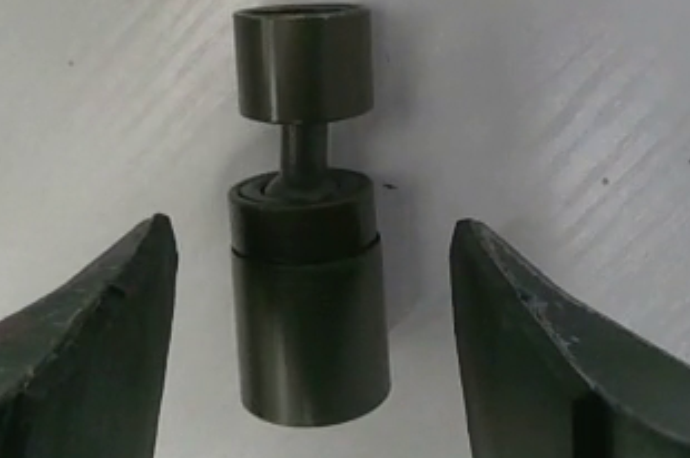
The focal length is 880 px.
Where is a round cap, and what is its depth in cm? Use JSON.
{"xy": [301, 54], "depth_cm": 14.3}
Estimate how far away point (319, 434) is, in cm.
17.9
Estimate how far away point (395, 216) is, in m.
0.168
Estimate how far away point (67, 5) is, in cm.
16.5
